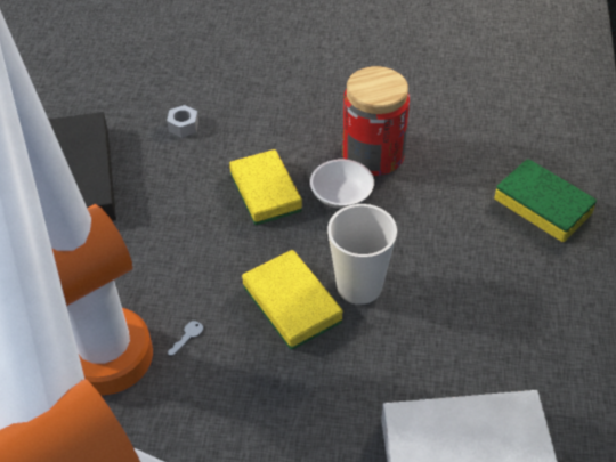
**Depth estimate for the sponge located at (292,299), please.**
105.9cm

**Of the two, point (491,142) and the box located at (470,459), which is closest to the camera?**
the box located at (470,459)

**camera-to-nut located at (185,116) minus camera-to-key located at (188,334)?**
23.2cm

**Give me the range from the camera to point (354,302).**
108.1cm

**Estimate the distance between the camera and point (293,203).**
116.0cm

